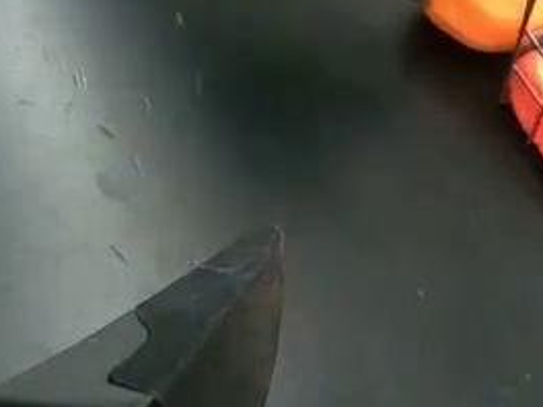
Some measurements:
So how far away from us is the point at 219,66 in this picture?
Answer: Around 32.5 centimeters.
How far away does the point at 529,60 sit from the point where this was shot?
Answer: Around 28.9 centimeters.
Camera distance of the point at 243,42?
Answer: Around 33.1 centimeters.
